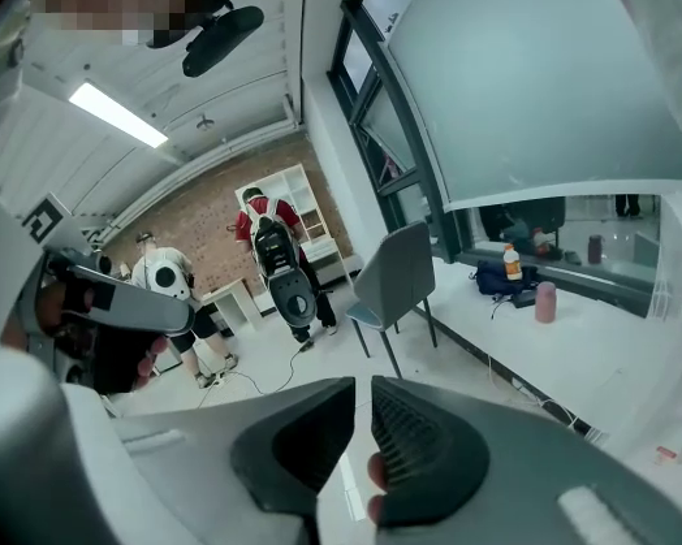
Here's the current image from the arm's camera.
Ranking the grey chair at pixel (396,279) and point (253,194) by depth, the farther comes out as point (253,194).
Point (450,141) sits 0.91 m from the camera.
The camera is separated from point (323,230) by 3.07 m.
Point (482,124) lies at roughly 0.67 m from the camera.
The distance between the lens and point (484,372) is 0.79 m.
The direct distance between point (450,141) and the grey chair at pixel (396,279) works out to 0.90 m.
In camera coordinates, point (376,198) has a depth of 2.09 m.
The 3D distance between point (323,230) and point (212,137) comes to 2.26 m.
